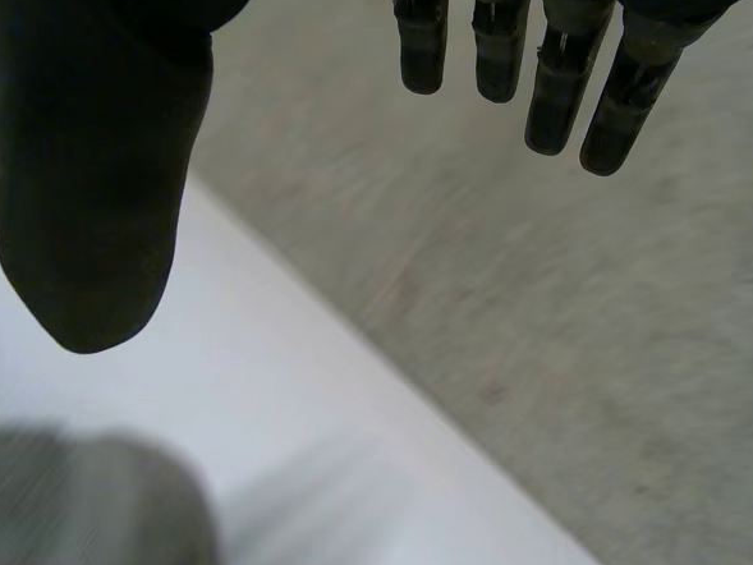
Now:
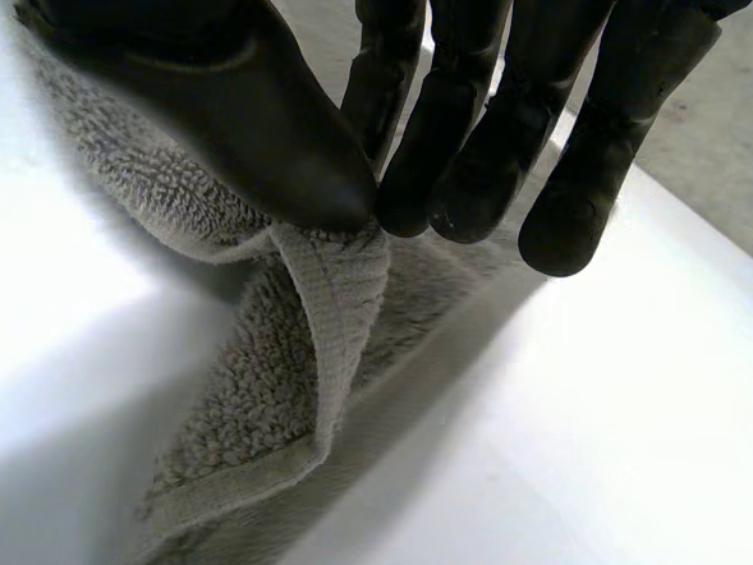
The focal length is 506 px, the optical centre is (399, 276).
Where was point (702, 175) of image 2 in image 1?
[519, 451]
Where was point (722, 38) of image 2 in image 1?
[524, 342]
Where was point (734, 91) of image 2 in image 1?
[536, 384]
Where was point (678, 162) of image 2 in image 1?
[499, 438]
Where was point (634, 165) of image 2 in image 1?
[464, 436]
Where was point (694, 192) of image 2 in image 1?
[514, 465]
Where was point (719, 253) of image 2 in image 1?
[531, 542]
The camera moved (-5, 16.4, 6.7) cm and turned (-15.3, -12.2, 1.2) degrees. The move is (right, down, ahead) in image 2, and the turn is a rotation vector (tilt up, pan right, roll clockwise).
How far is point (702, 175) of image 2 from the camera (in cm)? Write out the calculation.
Match in image 1: (519, 451)
Lens distortion: small
With the camera's turn undone = (519, 451) rotated by (15.3, 12.2, -1.2) degrees = (633, 313)
Disparity in y = 313 - 175 = 138 px
Pixels from centre = 313 - 276 = 37 px
Depth = (focal length · move down - pixels from centre · move ahead) / disparity = (506 · 16.4 - 37 · 6.7) / 138 = (8298.4 - 247.9) / 138 = 8050.5 / 138 = 58.3 cm
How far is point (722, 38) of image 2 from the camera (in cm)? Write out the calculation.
Match in image 1: (524, 342)
Lens distortion: small
With the camera's turn undone = (524, 342) rotated by (15.3, 12.2, -1.2) degrees = (648, 201)
Disparity in y = 201 - 38 = 163 px
Pixels from centre = 201 - 276 = -75 px
Depth = (focal length · move down - pixels from centre · move ahead) / disparity = (506 · 16.4 - (-75) · 6.7) / 163 = (8298.4 - (-502.5)) / 163 = 8800.9 / 163 = 54.0 cm
